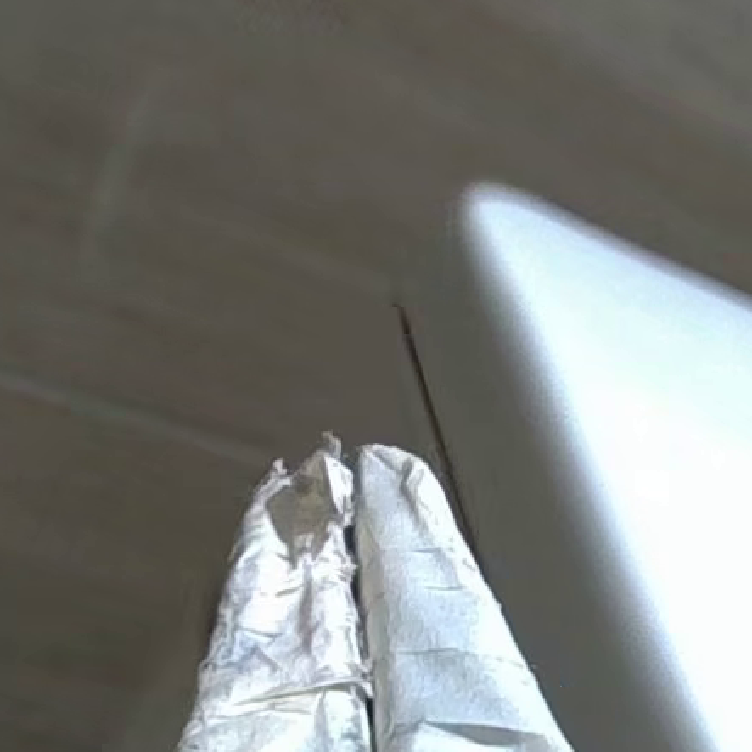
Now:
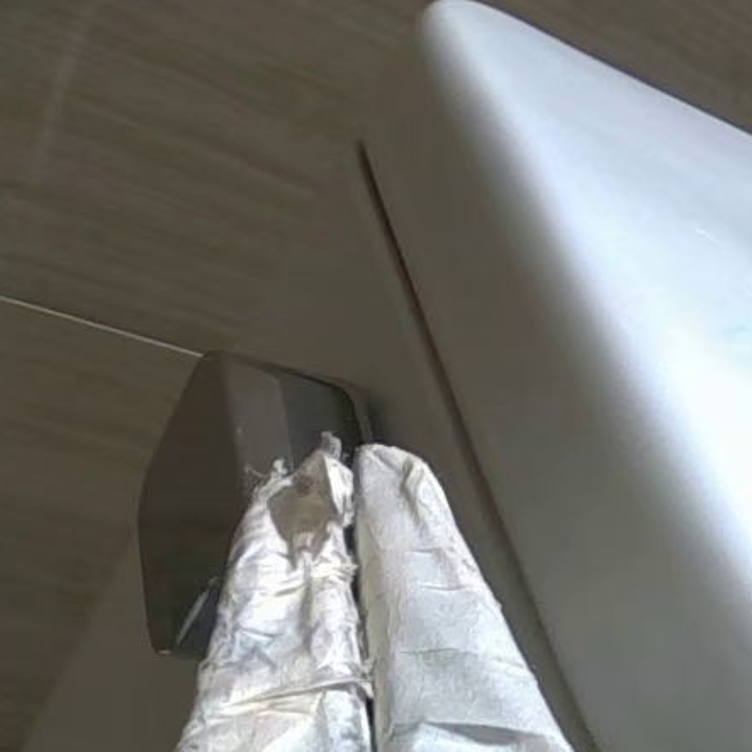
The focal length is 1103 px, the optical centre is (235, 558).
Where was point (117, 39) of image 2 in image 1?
[174, 181]
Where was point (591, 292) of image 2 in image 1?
[567, 471]
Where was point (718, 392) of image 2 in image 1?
[666, 558]
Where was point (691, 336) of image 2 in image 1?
[648, 507]
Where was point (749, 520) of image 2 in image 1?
[680, 669]
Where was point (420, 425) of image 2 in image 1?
hidden
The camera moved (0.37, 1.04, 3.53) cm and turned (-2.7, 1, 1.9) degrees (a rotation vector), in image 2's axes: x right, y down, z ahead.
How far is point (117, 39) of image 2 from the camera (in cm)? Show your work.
Same point in image 1: (174, 181)
Lens distortion: small
Corrected for the turn = (174, 181) rotated by (2.7, -1, -1.9) degrees = (140, 124)
Shift in y = 124 - 39 = 85 px
Pixels from centre = 124 - 558 = -434 px
Depth = (focal length * move down - pixels from centre * move ahead) / shift = (1103 * 1.04 - (-434) * 3.53) / 85 = (1147.12 - (-1532.02)) / 85 = 2679.14 / 85 = 31.5 cm
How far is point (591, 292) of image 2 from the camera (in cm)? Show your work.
Same point in image 1: (567, 471)
Lens distortion: small
Corrected for the turn = (567, 471) rotated by (2.7, -1, -1.9) degrees = (544, 408)
Shift in y = 408 - 292 = 116 px
Pixels from centre = 408 - 558 = -150 px
Depth = (focal length * move down - pixels from centre * move ahead) / shift = (1103 * 1.04 - (-150) * 3.53) / 116 = (1147.12 - (-529.5)) / 116 = 1676.62 / 116 = 14.5 cm
